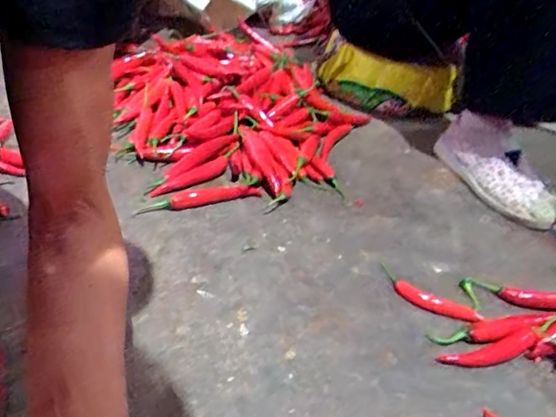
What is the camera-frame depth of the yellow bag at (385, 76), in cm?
94.4
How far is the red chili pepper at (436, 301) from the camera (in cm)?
52.0
